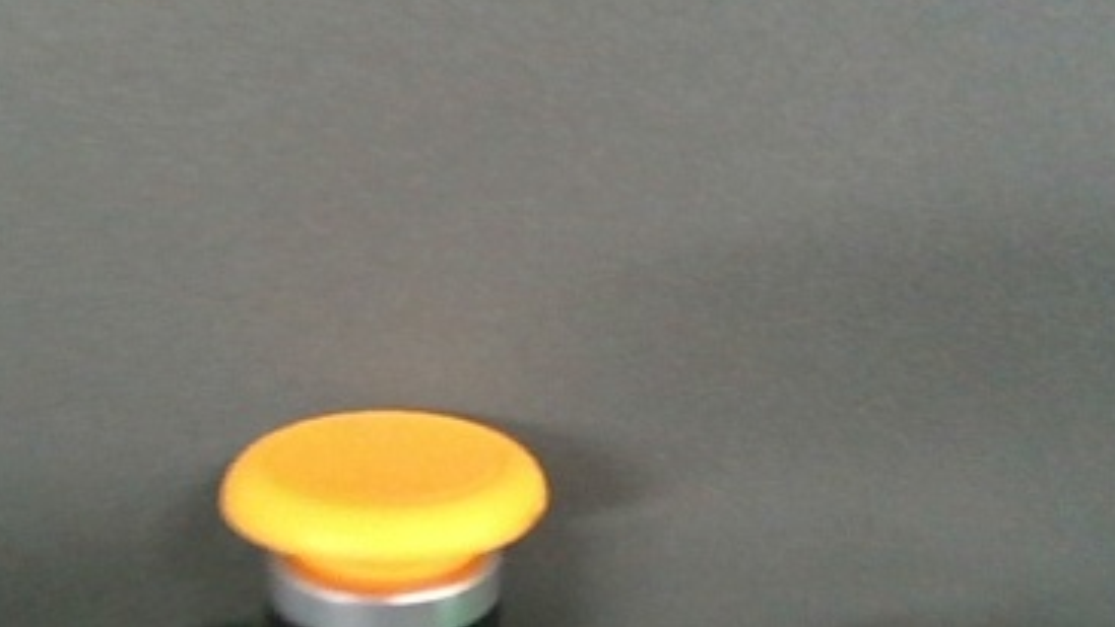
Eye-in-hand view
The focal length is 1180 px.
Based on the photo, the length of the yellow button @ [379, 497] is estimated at 41 millimeters.
